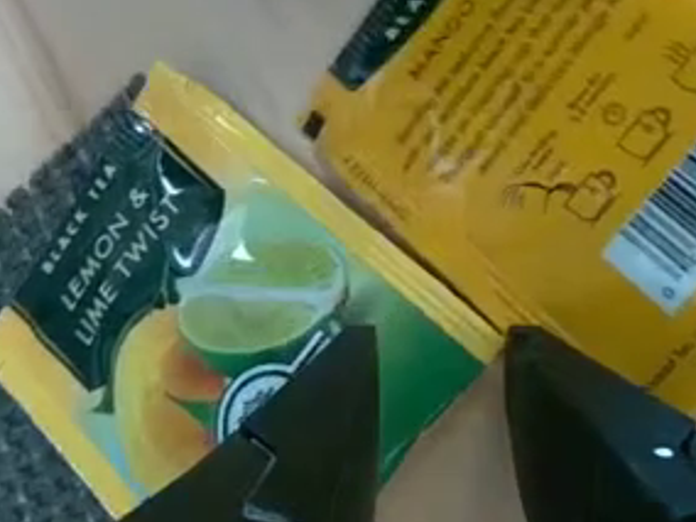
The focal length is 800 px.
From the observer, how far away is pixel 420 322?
117 mm

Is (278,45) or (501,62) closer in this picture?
(501,62)

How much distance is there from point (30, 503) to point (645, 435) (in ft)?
0.391

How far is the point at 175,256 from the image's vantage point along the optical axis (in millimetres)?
138

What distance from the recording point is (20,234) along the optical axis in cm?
15.9

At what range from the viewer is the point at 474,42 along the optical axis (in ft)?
0.389

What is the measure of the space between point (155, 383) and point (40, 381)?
0.027m

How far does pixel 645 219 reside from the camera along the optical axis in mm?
105

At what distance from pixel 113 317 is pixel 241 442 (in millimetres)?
77

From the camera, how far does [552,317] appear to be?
110 mm

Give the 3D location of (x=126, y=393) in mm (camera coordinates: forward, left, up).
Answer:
(140, 38, -23)

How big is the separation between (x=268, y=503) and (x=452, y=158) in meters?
0.069

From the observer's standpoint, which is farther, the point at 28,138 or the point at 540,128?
the point at 28,138

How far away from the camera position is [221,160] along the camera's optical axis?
0.448 feet

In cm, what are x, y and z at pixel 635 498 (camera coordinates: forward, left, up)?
(6.7, -2.4, -2.0)

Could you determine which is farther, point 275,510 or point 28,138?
point 28,138

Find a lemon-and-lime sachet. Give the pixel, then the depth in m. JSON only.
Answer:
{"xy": [202, 327], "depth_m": 0.134}

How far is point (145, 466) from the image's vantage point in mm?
136
